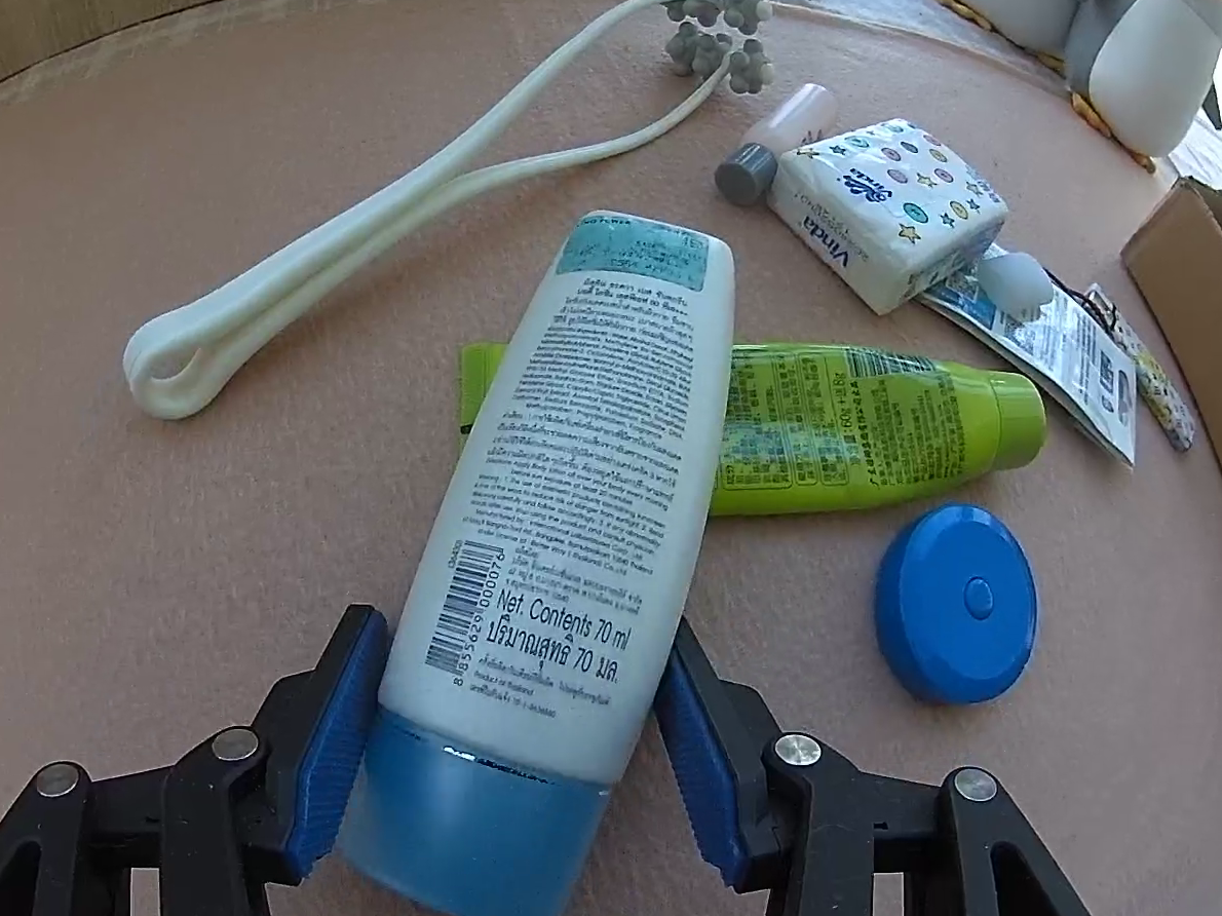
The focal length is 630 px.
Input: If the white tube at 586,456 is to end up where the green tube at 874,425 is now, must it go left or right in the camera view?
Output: right
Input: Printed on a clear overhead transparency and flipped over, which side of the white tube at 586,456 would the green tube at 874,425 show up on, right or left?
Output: left
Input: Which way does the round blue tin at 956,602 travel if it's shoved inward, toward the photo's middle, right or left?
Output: left
